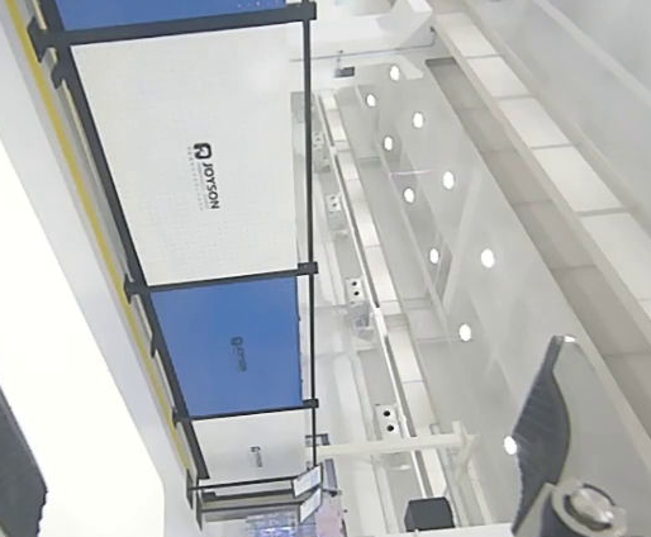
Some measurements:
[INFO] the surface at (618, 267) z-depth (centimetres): 419
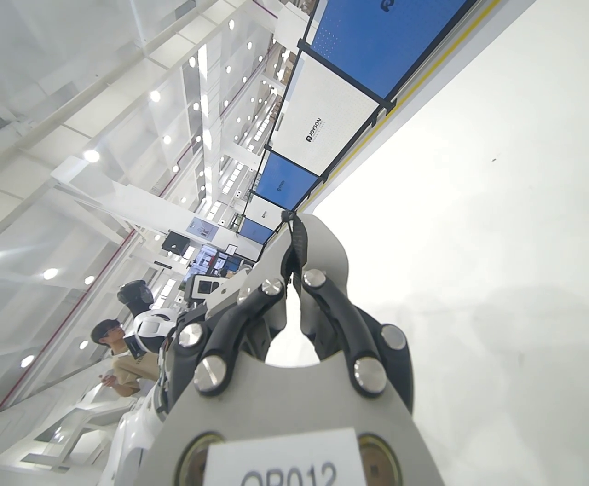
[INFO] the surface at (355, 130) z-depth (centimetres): 232
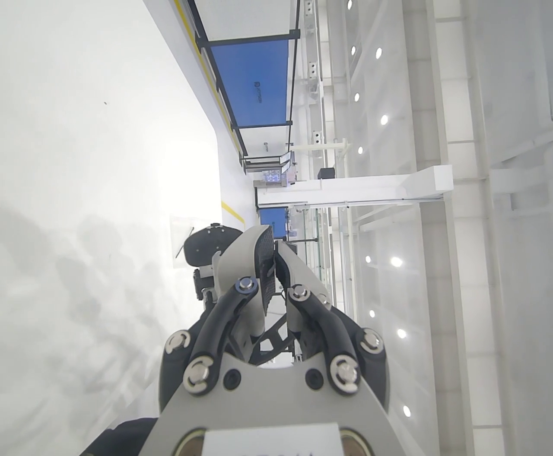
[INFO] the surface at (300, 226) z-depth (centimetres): 521
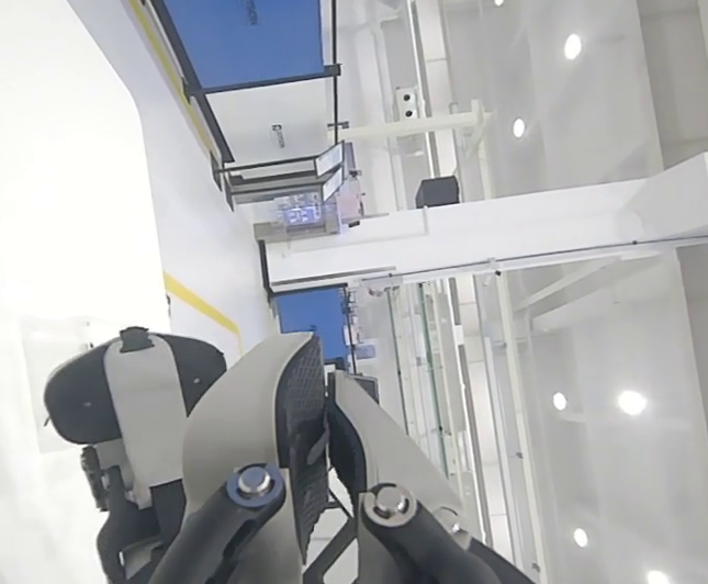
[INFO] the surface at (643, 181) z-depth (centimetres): 358
